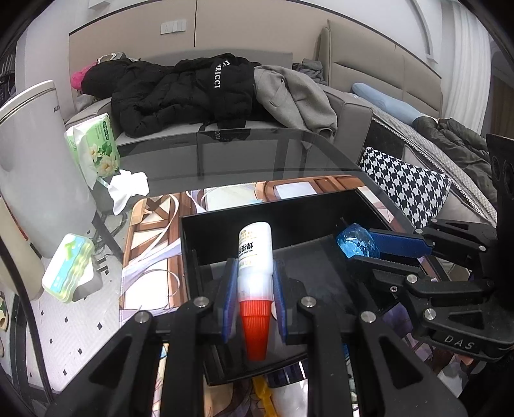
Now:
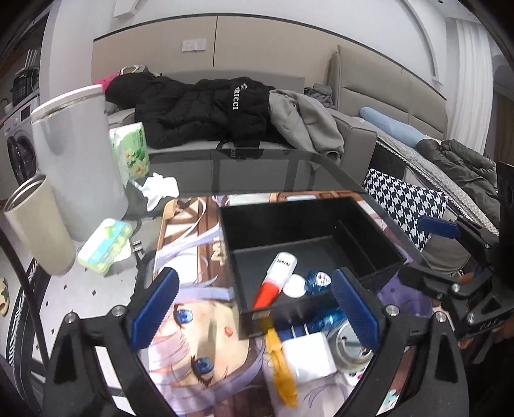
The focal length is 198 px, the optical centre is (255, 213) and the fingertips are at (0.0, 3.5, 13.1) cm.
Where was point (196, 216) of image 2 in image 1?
[167, 218]
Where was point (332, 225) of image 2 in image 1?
[333, 224]
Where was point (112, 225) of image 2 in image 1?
[72, 242]
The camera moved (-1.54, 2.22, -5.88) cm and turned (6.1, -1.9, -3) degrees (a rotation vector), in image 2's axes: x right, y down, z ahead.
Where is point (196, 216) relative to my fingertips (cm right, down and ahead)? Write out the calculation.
Same point in image 1: (167, 218)
Lens distortion: too large to triangulate
Depth ≈ 30.2 cm
Right of the camera ≈ -9.3 cm
Down from the camera ≈ 0.4 cm
Offset = (right, down, depth) - fingertips = (-9.3, 0.4, 30.2) - (0.0, 3.5, 13.1) = (-9.3, -3.1, 17.1) cm
Would closing now pinch that exact spot? no
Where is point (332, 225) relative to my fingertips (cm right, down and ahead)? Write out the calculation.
Same point in image 1: (333, 224)
Lens distortion: small
With the camera's turn undone = (333, 224) rotated by (-6.1, 1.9, 3) degrees = (340, 250)
Disparity in y = 250 - 225 = 25 px
Pixels from centre = 250 - 213 = 37 px
Depth = (focal length × move down - pixels from centre × move ahead) / disparity = (198 × 2.22 - 37 × (-5.88)) / 25 = (439.56 - (-217.56)) / 25 = 657.12 / 25 = 26.3 cm
Right of the camera ≈ 10.9 cm
Down from the camera ≈ 1.8 cm
Offset = (right, down, depth) - fingertips = (10.9, 1.8, 26.3) - (0.0, 3.5, 13.1) = (10.9, -1.7, 13.2) cm
Would closing now pinch that exact spot? no
